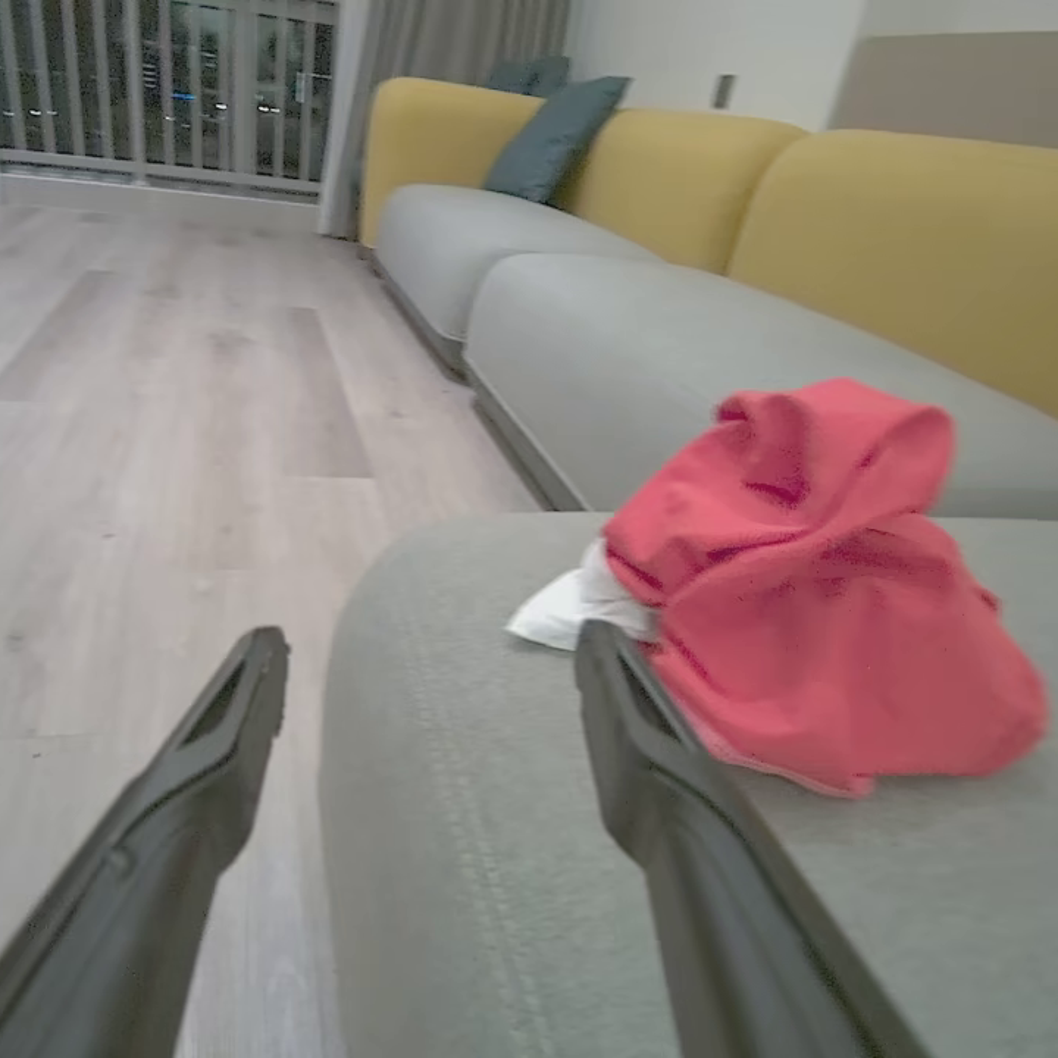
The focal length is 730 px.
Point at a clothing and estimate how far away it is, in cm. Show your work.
Position in the image: (847, 673)
Opposite edges: (745, 393), (878, 775)
Apparent size = sqrt((878 - 745)**2 + (775 - 393)**2) = 404 px
True size ~ 16.1 cm
Depth = focal length * true size / apparent size = 730 * 16.1 / 404 = 29.1 cm
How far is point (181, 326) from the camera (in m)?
2.03
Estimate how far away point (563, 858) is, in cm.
27.0
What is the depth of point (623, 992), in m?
0.23
